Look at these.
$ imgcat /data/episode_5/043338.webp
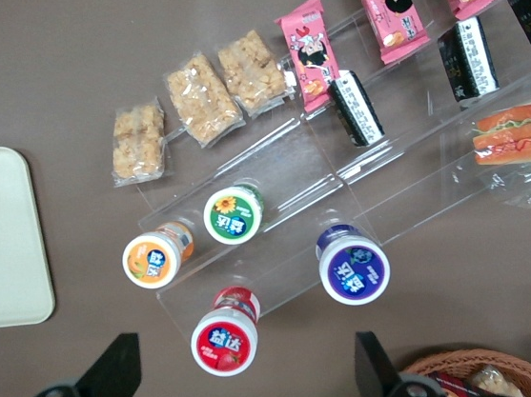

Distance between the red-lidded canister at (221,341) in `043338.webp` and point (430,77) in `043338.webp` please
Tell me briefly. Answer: Just about 42.5 cm.
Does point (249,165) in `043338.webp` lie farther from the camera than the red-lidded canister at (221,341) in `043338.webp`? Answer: yes
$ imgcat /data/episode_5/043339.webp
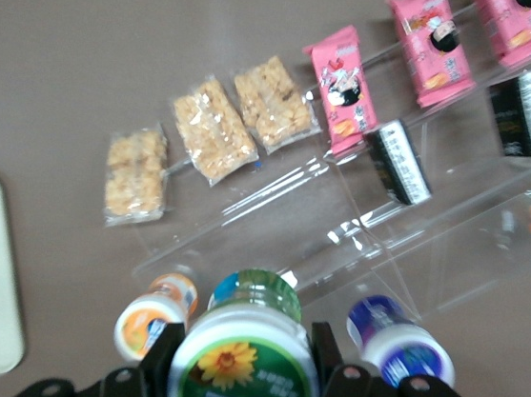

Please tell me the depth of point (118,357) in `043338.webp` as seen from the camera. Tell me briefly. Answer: Around 11.9 cm.
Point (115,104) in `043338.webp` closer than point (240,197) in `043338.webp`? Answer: no
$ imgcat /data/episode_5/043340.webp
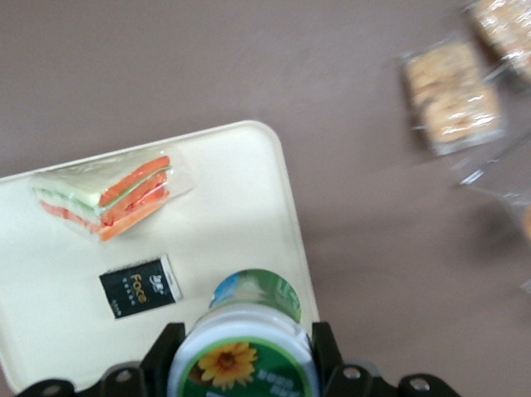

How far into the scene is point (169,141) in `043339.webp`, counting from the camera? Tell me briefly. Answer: 45.5 cm, roughly.
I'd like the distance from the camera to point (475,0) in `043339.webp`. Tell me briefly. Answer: 40.3 cm, roughly.
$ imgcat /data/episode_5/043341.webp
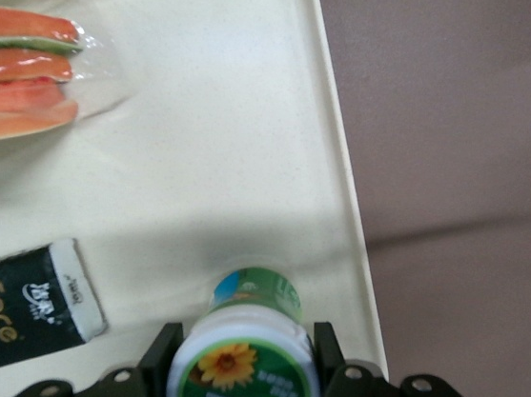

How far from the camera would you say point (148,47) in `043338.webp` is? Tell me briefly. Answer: Depth: 51.2 cm.
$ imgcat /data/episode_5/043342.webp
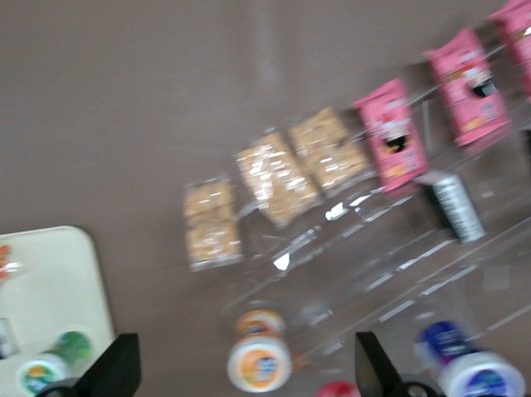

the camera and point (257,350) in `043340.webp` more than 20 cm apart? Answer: no
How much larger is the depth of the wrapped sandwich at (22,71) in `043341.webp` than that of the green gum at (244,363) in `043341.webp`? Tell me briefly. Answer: I'd say 4.4 cm.
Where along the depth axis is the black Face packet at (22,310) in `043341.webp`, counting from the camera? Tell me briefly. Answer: Around 18.1 cm.
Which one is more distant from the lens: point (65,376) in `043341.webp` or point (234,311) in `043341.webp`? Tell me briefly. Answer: Probably point (65,376) in `043341.webp`.
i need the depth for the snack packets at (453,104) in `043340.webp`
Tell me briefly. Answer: It's 34.8 cm away.
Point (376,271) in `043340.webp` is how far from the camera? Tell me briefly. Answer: The camera is 42.3 cm from point (376,271) in `043340.webp`.
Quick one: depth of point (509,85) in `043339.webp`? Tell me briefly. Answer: It's roughly 32.0 cm from the lens.
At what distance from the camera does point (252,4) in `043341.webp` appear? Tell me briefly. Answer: It's roughly 18.8 cm from the lens.
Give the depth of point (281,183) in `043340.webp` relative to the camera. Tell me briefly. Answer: It's roughly 41.0 cm from the lens.
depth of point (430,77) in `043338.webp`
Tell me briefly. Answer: Point (430,77) in `043338.webp` sits about 48.9 cm away.
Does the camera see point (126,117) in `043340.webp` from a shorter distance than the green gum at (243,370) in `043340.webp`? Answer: no
